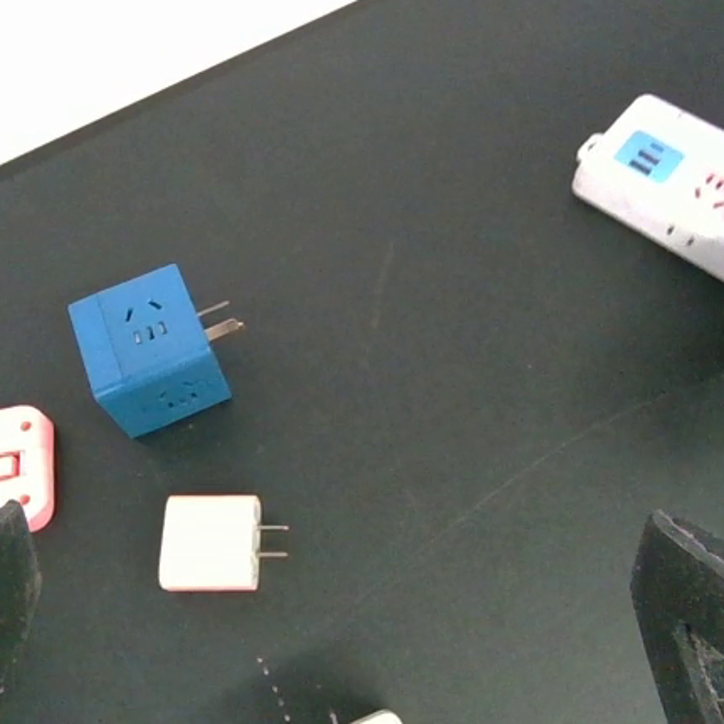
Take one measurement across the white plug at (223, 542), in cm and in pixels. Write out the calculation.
Real size ≈ 4.2 cm
Opposite edges: (223, 496), (223, 590)
Size in pixels = 590 - 496 = 94 px
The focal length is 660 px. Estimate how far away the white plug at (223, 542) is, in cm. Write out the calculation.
Distance = focal length · real size / size in pixels = 660 · 4.2 / 94 = 29.5 cm
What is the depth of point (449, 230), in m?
0.41
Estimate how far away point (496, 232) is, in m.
0.41
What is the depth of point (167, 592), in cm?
31.8
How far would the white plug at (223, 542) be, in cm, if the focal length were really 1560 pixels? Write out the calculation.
Distance = focal length · real size / size in pixels = 1560 · 4.2 / 94 = 69.7 cm
